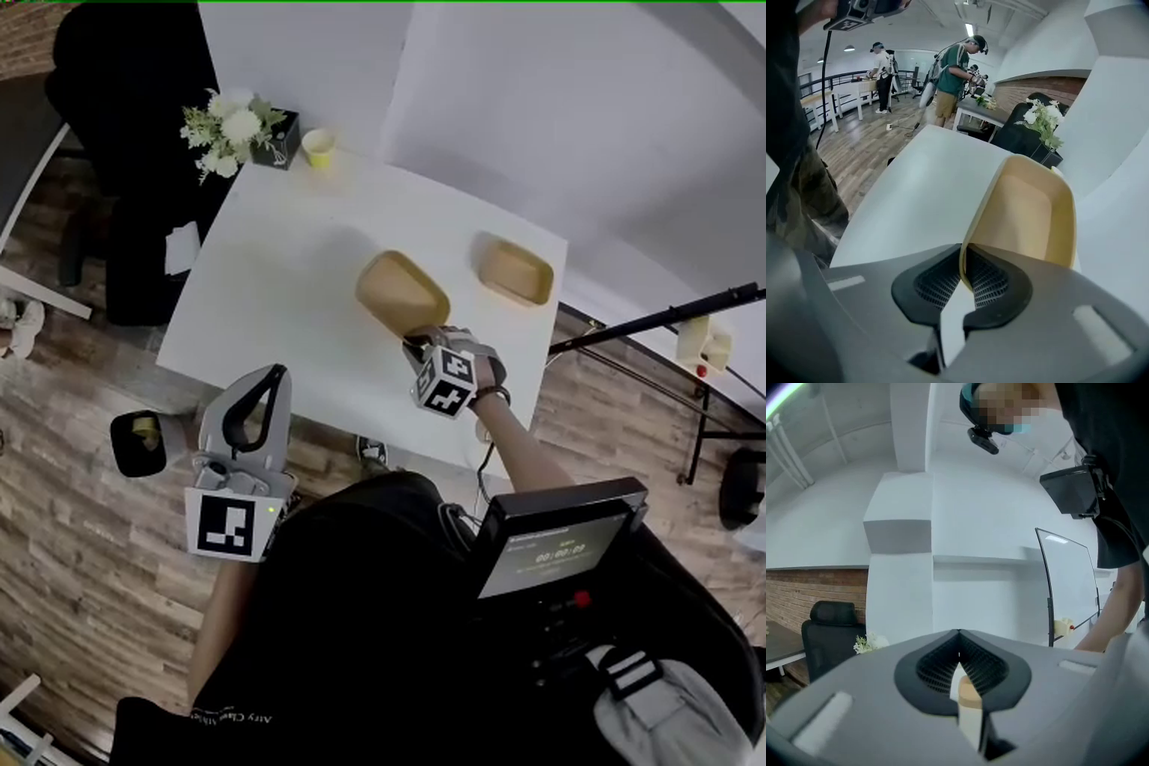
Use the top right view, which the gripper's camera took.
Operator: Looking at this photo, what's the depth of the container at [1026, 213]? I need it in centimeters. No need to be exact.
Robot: It's roughly 15 cm from the lens.
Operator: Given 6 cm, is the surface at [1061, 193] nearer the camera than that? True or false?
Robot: False
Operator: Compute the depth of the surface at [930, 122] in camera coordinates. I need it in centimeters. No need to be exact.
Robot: 215 cm, roughly.
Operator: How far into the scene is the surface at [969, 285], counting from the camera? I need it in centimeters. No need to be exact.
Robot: 10 cm or so.
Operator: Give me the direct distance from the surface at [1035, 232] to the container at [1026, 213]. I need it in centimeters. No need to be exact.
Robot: Just about 3 cm.
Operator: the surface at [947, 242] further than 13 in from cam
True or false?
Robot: False
